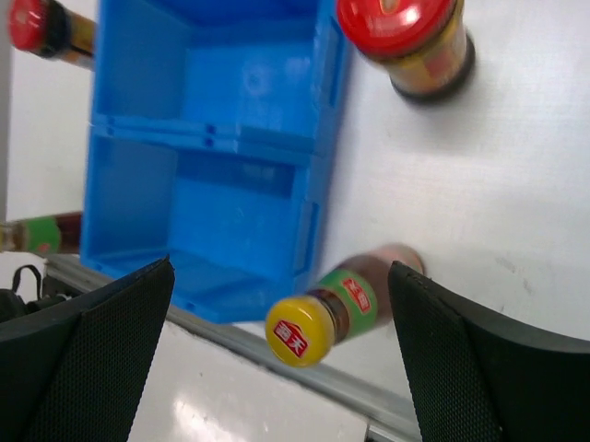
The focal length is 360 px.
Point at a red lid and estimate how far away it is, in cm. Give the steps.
Location: (382, 27)
Endpoints: (342, 28), (437, 28)
Size in the image = 437 - 342 = 95 px
True size ≈ 5.2 cm
Depth = focal length × true size / size in the image = 360 × 5.2 / 95 = 19.7 cm
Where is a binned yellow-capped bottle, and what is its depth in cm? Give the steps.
Location: (347, 304)
Endpoints: (328, 273), (362, 333)
Size in the image = √((362 - 328)² + (333 - 273)²) = 69 px
True size ≈ 3.9 cm
Depth = focal length × true size / size in the image = 360 × 3.9 / 69 = 20.3 cm
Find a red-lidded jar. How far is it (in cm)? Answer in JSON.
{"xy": [417, 39], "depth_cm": 19.0}
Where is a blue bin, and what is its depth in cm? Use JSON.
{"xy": [218, 96], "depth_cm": 42.8}
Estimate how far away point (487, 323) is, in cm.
8.2
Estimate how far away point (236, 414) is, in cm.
43.2
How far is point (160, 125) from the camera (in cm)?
32.3
